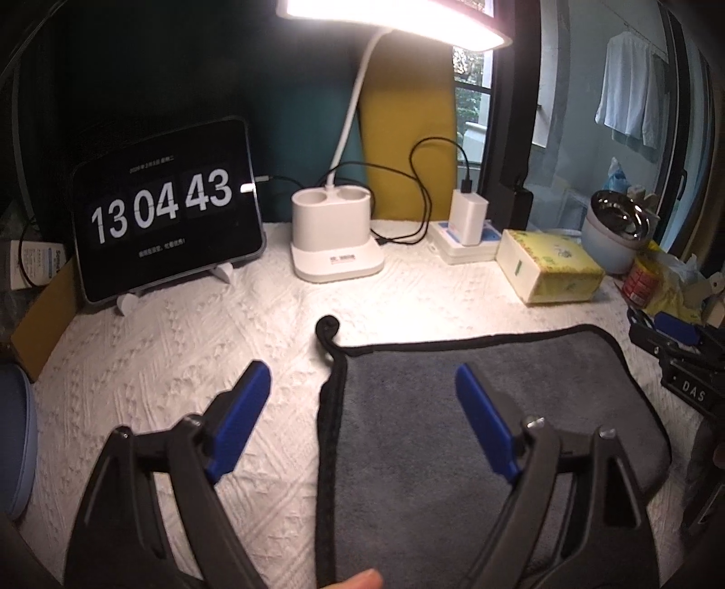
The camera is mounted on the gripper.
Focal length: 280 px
**Question:** Report the depth value at the point at (143, 203). Measure in inches. Answer in a sentence.
**Answer:** The depth is 9.3 inches.

**Question:** How far does the camera sit from the point at (404, 229) in inches? Tell me briefly.
**Answer:** Around 14.7 inches.

**Question:** Compute the depth difference, the point at (312, 419) minus the point at (339, 501). Measure in inches. Answer in a sentence.
**Answer:** It's 2.2 inches farther away.

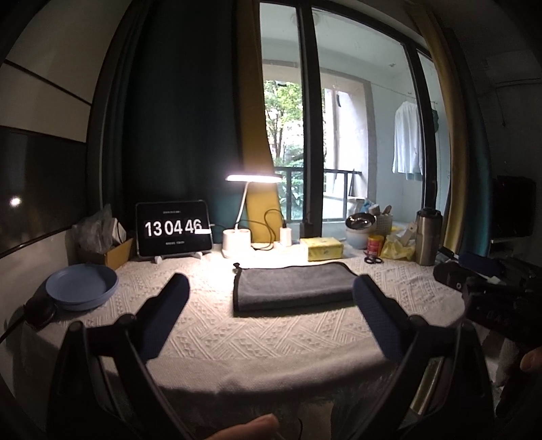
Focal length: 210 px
**Question:** Report the depth value at the point at (146, 328). Measure in inches. Answer in a sentence.
**Answer:** The depth is 2.5 inches.

**Question:** How far does the camera sit from the point at (375, 162) in inches? Tell me briefly.
**Answer:** Around 92.1 inches.

**Question:** Compute the depth difference, the point at (360, 57) minus the point at (229, 113). Measure in inches. Answer in a sentence.
**Answer:** It's 54.5 inches farther away.

